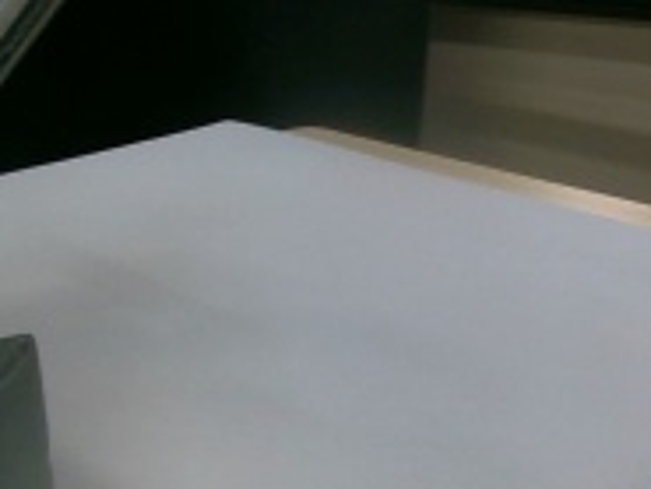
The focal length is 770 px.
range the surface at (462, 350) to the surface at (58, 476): 17 centimetres.
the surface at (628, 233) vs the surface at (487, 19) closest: The surface at (628, 233).
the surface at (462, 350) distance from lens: 34 centimetres.
